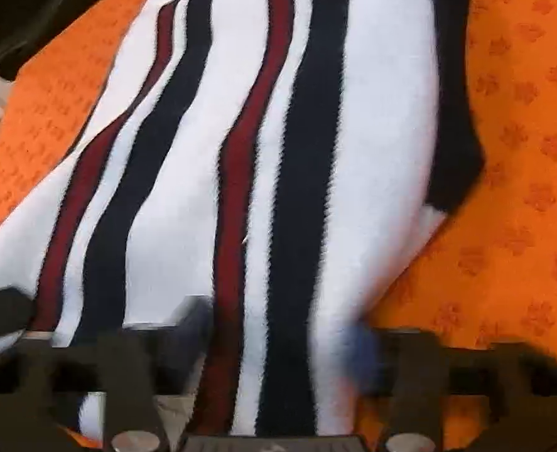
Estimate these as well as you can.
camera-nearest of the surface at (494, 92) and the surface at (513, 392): The surface at (513, 392).
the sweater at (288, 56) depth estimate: 7.2 inches.
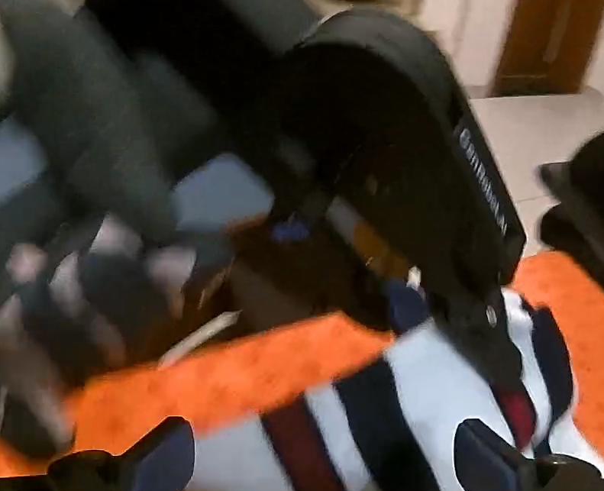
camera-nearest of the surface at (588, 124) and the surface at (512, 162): The surface at (512, 162).
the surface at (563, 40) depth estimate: 123.3 inches.
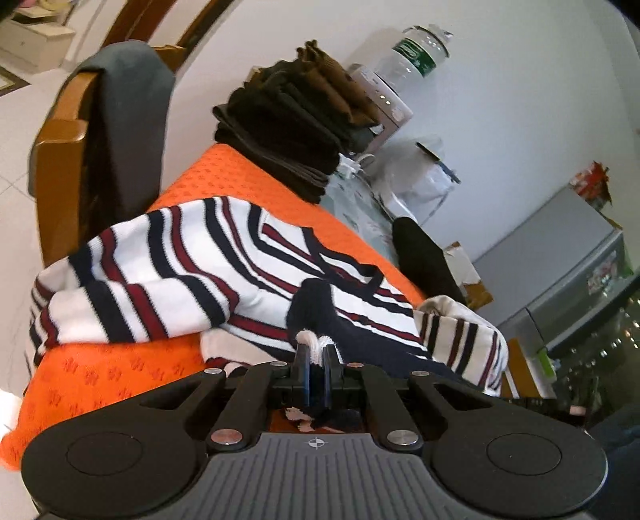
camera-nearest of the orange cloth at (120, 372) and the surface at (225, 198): The orange cloth at (120, 372).
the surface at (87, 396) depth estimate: 5.7 inches.
